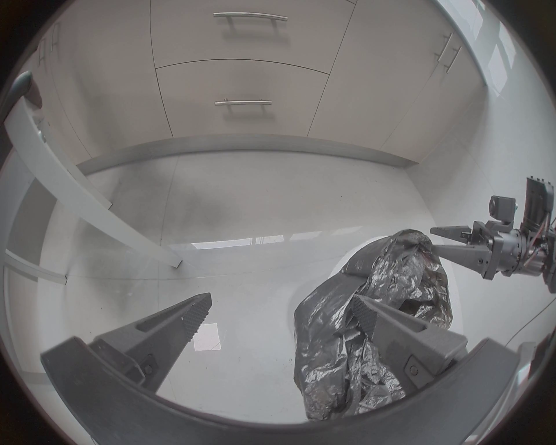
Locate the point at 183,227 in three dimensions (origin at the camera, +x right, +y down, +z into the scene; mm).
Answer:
(-268, 13, 381)

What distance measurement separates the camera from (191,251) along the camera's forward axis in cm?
35.7

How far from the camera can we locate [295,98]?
0.357 meters

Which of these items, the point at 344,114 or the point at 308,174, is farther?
the point at 308,174

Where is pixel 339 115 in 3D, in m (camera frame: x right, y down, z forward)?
(0.209, -0.362, 0.418)

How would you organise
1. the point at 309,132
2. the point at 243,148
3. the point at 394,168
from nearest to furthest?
the point at 309,132 < the point at 243,148 < the point at 394,168

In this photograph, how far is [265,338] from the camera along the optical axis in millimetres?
293

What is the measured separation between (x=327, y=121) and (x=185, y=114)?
1.479 ft

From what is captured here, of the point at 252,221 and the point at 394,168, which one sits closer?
the point at 252,221

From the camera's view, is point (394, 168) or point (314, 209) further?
point (394, 168)

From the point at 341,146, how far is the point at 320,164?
143 mm

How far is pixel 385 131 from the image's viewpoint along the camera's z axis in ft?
1.559

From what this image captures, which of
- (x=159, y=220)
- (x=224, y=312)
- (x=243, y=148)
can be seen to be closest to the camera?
(x=224, y=312)

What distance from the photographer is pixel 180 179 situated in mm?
450

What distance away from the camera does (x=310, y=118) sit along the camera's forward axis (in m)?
0.421

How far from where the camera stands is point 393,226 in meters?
0.531

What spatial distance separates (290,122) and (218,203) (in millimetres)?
345

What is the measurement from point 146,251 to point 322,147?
698mm

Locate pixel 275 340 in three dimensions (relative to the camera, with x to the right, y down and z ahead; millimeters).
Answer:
(-6, 275, 294)

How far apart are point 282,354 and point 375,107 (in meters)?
0.791

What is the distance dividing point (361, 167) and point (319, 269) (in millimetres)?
574

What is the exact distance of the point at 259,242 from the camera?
1.318 ft

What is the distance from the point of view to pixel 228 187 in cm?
46.7
